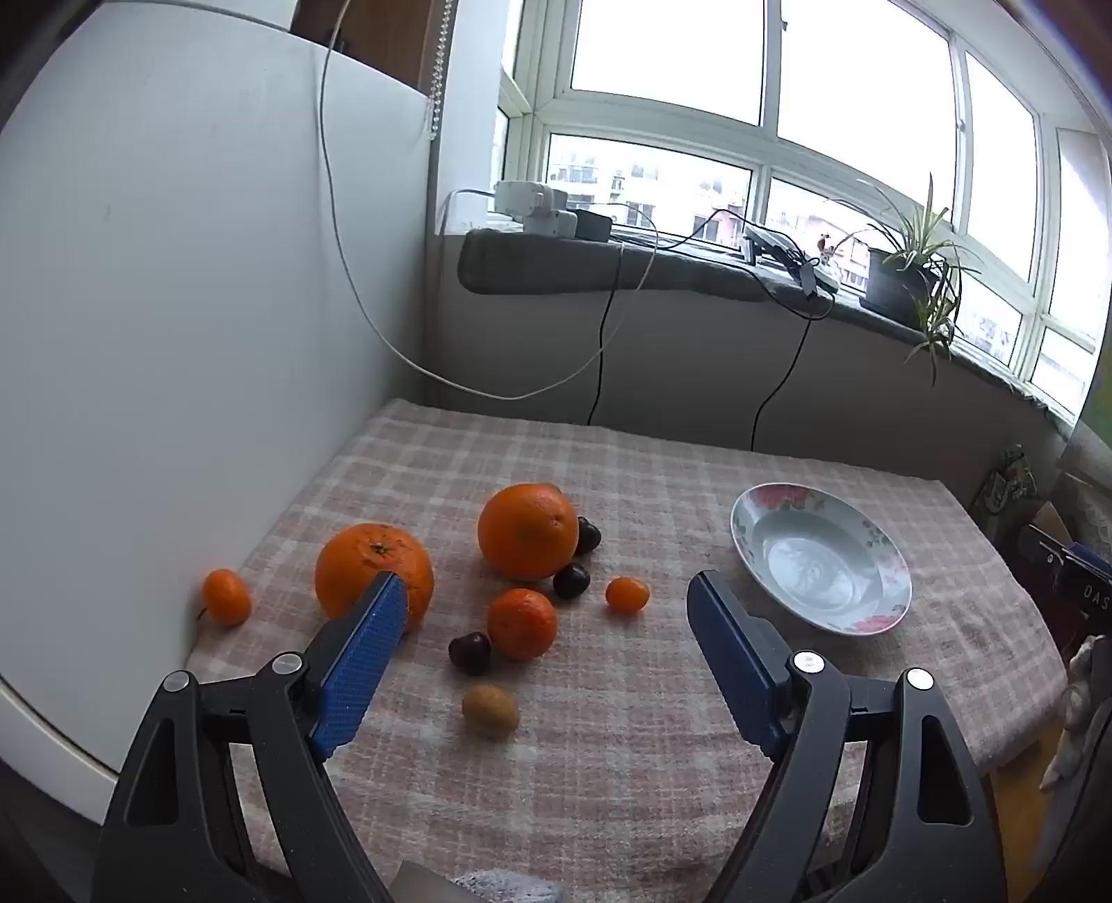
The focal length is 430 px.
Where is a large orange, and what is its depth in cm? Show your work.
Pixel: (527, 525)
Endpoints: (477, 532), (577, 532)
Apparent span = 577 - 477 = 100 px
Real span: about 6.3 cm
Depth = focal length * real span / apparent span = 430 * 6.3 / 100 = 27.1 cm
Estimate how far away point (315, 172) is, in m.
0.248
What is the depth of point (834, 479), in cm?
43.4
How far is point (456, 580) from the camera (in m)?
0.278
